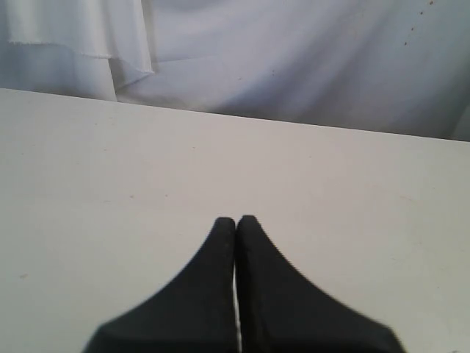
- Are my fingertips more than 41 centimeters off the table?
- no
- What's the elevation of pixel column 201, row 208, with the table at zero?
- 0.0 centimeters
